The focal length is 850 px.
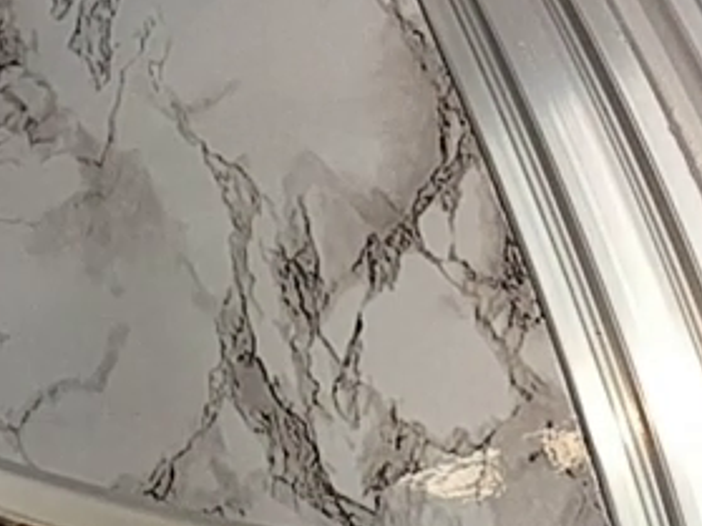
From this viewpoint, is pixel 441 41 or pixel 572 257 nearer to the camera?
pixel 572 257

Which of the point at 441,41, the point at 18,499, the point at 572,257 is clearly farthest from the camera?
the point at 441,41

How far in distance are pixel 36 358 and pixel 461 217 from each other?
0.15 metres

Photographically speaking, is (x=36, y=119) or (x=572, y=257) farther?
(x=36, y=119)

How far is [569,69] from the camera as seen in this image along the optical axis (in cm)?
26.6

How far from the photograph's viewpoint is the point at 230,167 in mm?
283

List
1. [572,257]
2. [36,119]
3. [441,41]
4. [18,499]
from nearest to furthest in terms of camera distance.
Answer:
[18,499]
[572,257]
[441,41]
[36,119]

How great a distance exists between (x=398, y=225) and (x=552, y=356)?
0.06 metres

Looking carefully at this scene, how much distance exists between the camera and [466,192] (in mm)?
264

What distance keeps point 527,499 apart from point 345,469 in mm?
54

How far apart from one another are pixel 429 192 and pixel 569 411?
3.17 inches

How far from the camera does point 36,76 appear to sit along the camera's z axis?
0.31m

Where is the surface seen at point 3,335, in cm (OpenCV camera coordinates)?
(-12.3, 2.8, 28.5)

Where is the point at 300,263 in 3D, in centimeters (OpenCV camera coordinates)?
(-1.6, 0.0, 27.0)

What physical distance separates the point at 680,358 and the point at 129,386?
17.3cm

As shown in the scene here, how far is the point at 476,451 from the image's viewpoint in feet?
0.80

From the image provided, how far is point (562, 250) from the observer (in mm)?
254

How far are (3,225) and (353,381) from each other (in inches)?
5.67

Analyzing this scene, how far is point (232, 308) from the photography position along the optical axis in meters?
0.27

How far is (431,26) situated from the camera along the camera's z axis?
0.920 ft

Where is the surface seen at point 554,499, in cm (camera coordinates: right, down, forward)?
(6.0, 6.8, 23.6)

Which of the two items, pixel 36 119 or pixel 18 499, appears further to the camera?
pixel 36 119

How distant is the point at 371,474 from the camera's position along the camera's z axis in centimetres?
24.9
